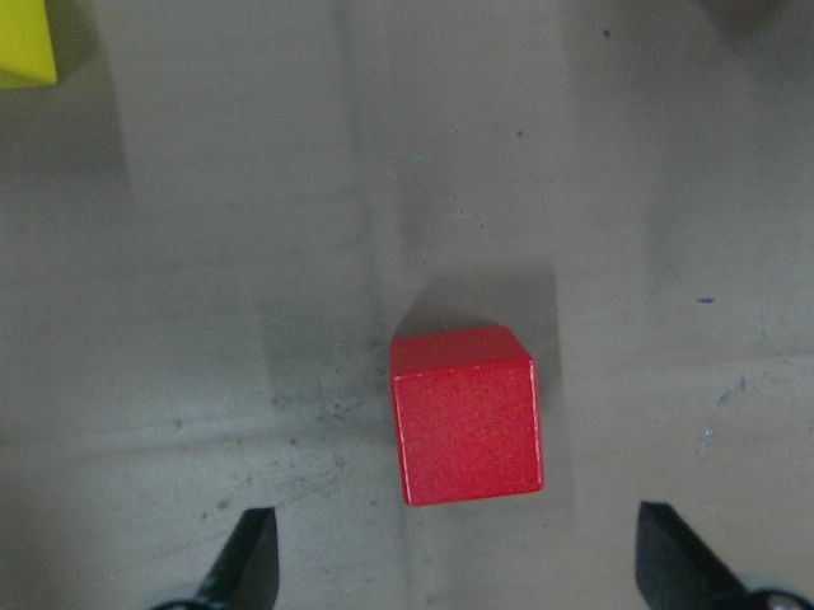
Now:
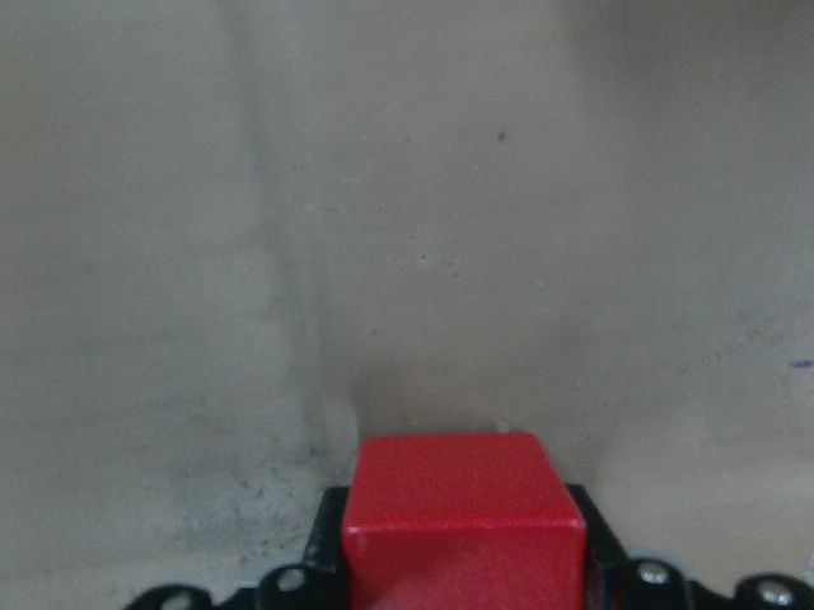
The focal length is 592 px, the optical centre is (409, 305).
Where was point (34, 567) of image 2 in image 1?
[169, 418]
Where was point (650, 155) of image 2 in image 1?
[616, 154]
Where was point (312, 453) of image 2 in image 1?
[375, 344]
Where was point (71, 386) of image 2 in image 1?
[209, 289]
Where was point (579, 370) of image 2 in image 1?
[559, 296]
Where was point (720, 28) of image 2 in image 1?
[667, 73]
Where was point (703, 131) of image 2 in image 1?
[652, 140]
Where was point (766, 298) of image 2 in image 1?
[684, 254]
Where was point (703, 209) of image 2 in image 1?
[648, 192]
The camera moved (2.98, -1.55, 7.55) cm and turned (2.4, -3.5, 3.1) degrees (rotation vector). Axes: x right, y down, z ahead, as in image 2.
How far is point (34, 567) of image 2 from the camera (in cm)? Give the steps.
Same point in image 1: (169, 418)
Lens distortion: small
Corrected for the turn = (169, 418) rotated by (-2.4, 3.5, -3.1) degrees = (215, 453)
Disparity in x = 215 − 34 = 181 px
Pixels from centre = 215 − 409 = -194 px
Depth = (focal length × move right − pixels from centre × move ahead) / disparity = (592 × 2.98 − (-194) × 7.55) / 181 = (1764.16 − (-1464.7)) / 181 = 3228.86 / 181 = 17.8 cm
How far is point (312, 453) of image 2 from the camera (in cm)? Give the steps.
Same point in image 1: (375, 344)
Lens distortion: small
Corrected for the turn = (375, 344) rotated by (-2.4, 3.5, -3.1) degrees = (414, 370)
Disparity in x = 414 − 312 = 102 px
Pixels from centre = 414 − 409 = 5 px
Depth = (focal length × move right − pixels from centre × move ahead) / disparity = (592 × 2.98 − 5 × 7.55) / 102 = (1764.16 − 37.75) / 102 = 1726.41 / 102 = 16.9 cm
